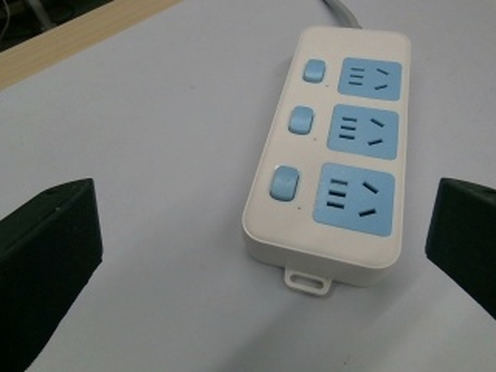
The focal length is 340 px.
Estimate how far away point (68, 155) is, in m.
0.228
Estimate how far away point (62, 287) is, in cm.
7.5
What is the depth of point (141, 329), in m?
0.162
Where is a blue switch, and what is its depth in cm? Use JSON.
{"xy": [284, 185], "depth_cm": 16.3}
